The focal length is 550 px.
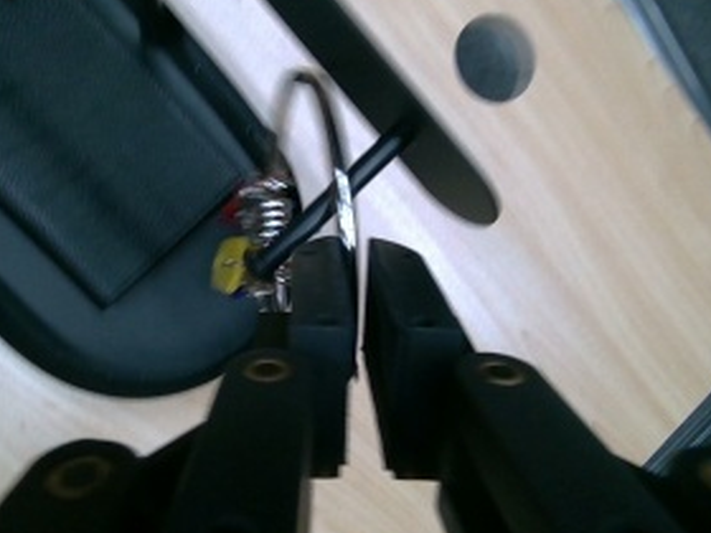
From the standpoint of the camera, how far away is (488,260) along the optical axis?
0.32m

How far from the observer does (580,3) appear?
332 millimetres

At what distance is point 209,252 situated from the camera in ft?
0.91

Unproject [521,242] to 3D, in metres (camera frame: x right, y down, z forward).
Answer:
(0.095, -0.014, 0.330)

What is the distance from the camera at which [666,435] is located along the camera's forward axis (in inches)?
14.37

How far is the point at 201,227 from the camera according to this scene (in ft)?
0.91

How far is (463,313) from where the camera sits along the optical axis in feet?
1.06

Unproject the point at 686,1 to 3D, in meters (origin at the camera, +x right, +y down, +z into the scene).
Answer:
(0.679, -0.548, 1.195)

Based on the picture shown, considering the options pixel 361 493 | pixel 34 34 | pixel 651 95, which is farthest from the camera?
pixel 651 95

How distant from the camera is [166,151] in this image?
27.0 centimetres

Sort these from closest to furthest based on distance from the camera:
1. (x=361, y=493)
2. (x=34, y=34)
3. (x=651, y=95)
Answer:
(x=34, y=34) < (x=361, y=493) < (x=651, y=95)

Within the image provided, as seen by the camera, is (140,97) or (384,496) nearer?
(140,97)

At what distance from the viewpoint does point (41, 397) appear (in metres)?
0.26

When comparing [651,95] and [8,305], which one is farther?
[651,95]

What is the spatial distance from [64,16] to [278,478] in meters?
0.28

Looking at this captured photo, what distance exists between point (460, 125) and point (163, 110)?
6.35 inches

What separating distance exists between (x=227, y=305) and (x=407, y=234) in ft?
0.35

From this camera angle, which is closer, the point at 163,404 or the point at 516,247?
the point at 163,404

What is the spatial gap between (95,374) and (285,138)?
15.5 cm

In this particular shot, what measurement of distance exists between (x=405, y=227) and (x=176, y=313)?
0.430 feet

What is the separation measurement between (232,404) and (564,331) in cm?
31.0

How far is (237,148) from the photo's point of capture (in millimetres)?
278

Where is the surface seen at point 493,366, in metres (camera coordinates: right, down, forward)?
(0.018, 0.013, 0.076)
